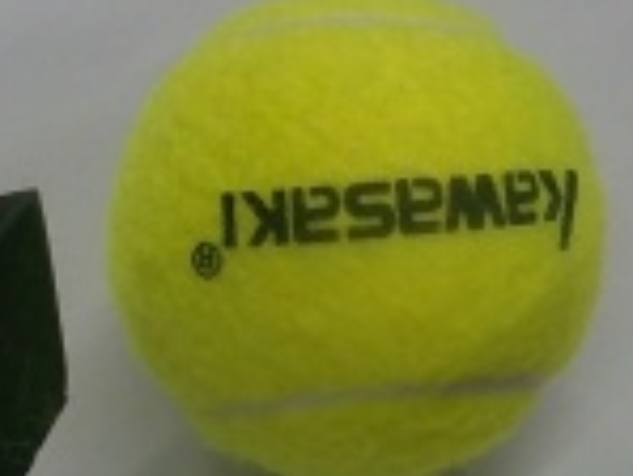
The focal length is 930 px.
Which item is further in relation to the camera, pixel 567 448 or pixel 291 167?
pixel 567 448

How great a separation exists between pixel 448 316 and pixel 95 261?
0.264 feet

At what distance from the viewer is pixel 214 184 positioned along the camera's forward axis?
0.104 m

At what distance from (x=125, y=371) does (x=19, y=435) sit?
6.0cm

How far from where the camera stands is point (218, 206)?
0.104 metres

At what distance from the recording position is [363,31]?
108 millimetres

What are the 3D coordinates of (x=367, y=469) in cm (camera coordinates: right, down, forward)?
(0.6, 2.9, 11.2)

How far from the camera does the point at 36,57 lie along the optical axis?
0.601 ft

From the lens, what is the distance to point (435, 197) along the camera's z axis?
0.100m

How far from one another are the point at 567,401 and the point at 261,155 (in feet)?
0.269

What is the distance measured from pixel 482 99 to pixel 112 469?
82mm

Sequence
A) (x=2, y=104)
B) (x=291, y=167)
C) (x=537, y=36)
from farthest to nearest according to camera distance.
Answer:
(x=537, y=36) > (x=2, y=104) > (x=291, y=167)

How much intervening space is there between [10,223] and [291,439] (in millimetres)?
41

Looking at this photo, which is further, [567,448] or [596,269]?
[567,448]

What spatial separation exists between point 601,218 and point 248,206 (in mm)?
47

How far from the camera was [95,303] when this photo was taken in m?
0.158

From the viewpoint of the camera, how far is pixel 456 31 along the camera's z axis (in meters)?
0.112

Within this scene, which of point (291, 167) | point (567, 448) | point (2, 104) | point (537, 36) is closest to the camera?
point (291, 167)

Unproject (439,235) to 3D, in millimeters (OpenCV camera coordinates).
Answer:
(13, 0, 100)

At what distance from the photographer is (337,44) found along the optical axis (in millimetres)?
107

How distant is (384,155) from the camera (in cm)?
10.0

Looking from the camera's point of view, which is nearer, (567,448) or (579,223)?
(579,223)

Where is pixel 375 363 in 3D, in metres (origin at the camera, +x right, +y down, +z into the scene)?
(0.007, 0.014, 0.101)
